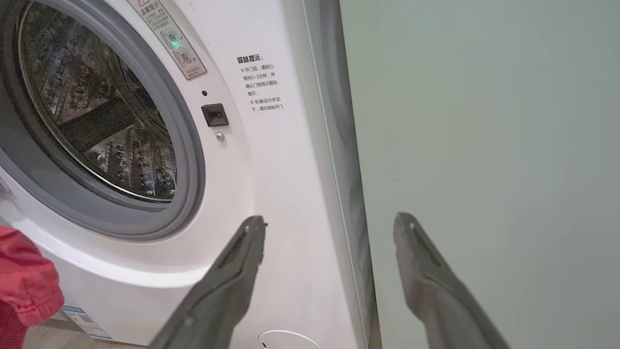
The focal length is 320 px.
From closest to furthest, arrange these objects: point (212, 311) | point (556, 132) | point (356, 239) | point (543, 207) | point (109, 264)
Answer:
point (212, 311), point (556, 132), point (543, 207), point (356, 239), point (109, 264)

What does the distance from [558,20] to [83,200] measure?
0.604 m

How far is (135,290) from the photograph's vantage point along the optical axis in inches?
20.56

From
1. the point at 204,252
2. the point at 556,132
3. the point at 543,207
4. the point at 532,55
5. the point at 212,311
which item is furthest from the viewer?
the point at 204,252

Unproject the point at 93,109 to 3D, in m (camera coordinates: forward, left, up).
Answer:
(0.640, 0.426, 0.126)

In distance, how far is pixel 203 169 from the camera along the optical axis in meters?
0.371

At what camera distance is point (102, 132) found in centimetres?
64.5

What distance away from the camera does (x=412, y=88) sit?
25.0 centimetres

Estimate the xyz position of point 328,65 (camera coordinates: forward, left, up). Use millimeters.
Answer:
(264, -16, 89)

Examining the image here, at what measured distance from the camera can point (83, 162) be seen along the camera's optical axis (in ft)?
1.754

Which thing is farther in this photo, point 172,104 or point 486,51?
point 172,104

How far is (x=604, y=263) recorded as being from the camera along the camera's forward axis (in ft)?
0.997

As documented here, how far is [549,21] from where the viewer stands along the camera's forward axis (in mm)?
205

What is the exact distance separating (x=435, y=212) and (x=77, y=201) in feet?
1.639

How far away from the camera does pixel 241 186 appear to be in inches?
14.38

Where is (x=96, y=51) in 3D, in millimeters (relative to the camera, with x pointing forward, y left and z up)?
(643, 423, 244)

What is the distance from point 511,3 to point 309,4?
141mm

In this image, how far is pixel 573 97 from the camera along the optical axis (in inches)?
8.97

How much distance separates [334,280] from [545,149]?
26.6cm

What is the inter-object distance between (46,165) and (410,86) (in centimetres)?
52.9

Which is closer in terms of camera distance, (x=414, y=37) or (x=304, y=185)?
(x=414, y=37)

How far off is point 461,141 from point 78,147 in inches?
25.49

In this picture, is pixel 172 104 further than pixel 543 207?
Yes
